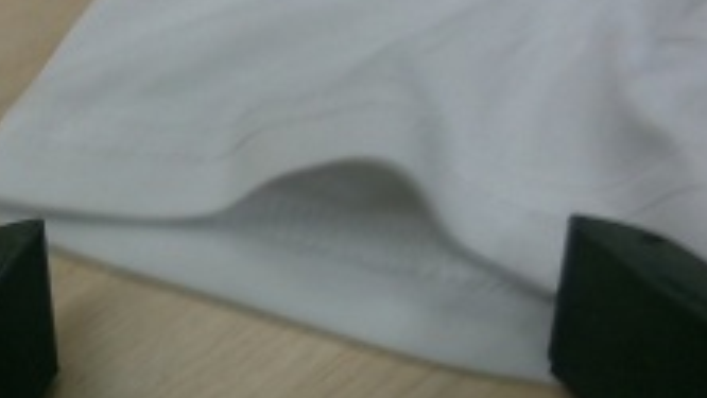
The sleeve hem at (323, 234) is how far from the camera? [centimetres] Round it.
Depth: 10 centimetres.

From this vantage point, how far off is the point at (514, 46)? [centimetres] Round it.
It's 13 centimetres away.

Nearer to camera: the point at (463, 243), or the point at (27, 265)?
The point at (27, 265) is closest.

I want to know how far the point at (507, 383) is from the camera. [centimetres] Round it.
I'd estimate 11 centimetres.

Along the viewing direction, how far away is the point at (339, 214)? [centimetres] Round it.
Somewhere near 10 centimetres.

Judge whether the point at (52, 345) lies more than 5.4 centimetres away from the camera.
yes

